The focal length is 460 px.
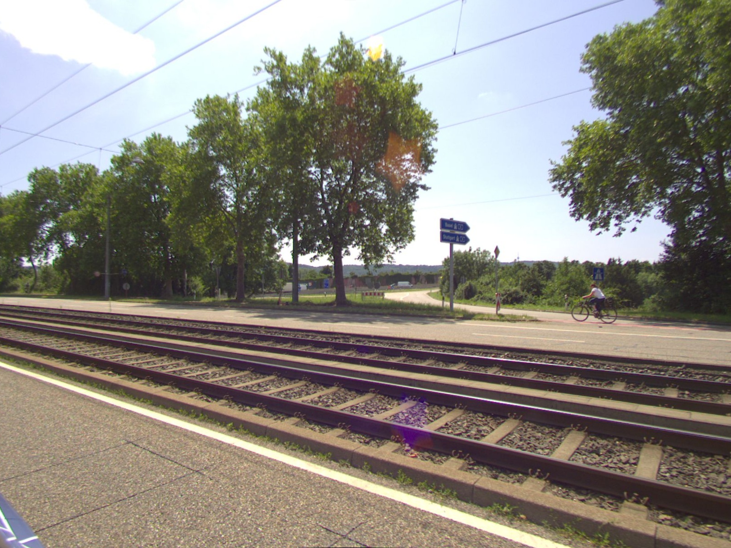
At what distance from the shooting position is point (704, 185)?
26298mm

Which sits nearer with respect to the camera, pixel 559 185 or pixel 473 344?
pixel 473 344

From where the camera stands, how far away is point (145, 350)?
37.0 ft

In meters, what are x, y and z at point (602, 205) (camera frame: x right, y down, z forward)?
(14.35, -4.01, 28.01)

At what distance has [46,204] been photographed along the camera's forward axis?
2489 inches

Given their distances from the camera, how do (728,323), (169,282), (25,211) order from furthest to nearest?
1. (25,211)
2. (169,282)
3. (728,323)

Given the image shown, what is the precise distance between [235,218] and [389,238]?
572 inches

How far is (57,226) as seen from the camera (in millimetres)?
63455

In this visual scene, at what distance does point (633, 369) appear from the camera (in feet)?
26.3

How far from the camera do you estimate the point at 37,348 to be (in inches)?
470

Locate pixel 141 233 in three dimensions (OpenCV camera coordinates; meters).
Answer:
(-24.25, -4.27, 48.69)

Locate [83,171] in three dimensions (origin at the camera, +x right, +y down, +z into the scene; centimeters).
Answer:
(-4160, -1470, 6598)

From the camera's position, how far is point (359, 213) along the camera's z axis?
28101 mm

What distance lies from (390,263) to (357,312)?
7093 millimetres

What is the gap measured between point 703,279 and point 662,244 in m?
3.15

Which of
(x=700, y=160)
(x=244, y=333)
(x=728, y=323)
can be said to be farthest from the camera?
(x=700, y=160)

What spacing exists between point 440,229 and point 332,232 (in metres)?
7.91

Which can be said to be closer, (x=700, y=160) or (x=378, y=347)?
(x=378, y=347)

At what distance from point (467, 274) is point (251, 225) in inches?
2063

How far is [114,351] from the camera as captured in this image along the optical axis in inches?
428

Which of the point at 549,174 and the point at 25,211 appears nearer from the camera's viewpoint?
the point at 549,174

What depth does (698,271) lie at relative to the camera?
25.6 metres

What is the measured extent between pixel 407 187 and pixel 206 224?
60.5 feet
